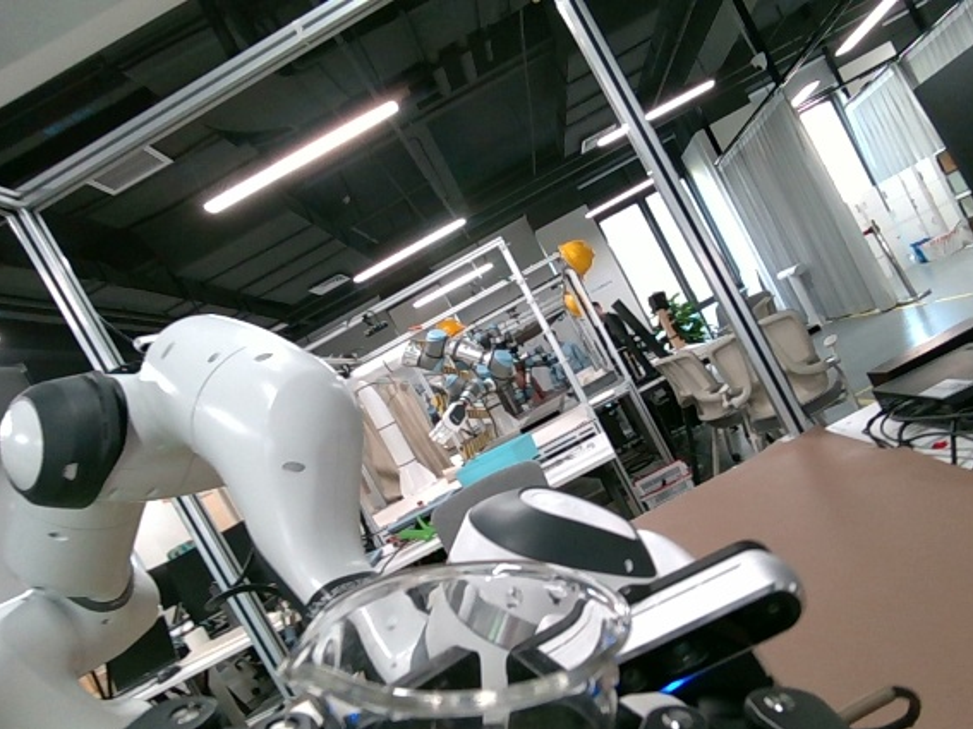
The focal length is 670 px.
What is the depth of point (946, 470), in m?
0.824
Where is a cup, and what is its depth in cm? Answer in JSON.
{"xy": [460, 678], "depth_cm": 13.8}
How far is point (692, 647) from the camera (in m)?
0.251
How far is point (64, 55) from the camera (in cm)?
225.8
